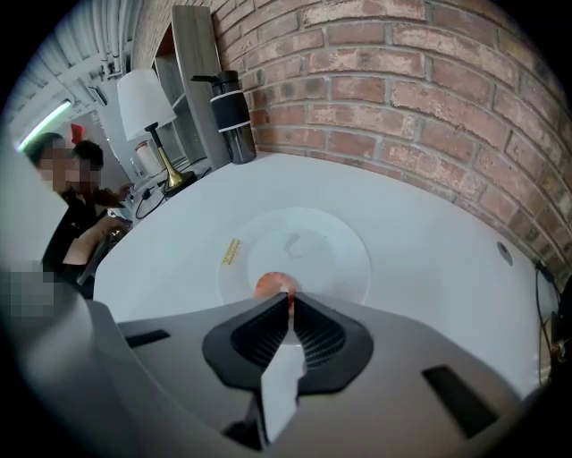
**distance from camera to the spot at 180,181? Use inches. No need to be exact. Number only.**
13

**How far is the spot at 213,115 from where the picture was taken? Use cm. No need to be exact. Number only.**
32

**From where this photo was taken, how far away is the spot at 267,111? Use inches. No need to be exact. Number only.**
12

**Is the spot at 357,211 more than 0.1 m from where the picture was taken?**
yes

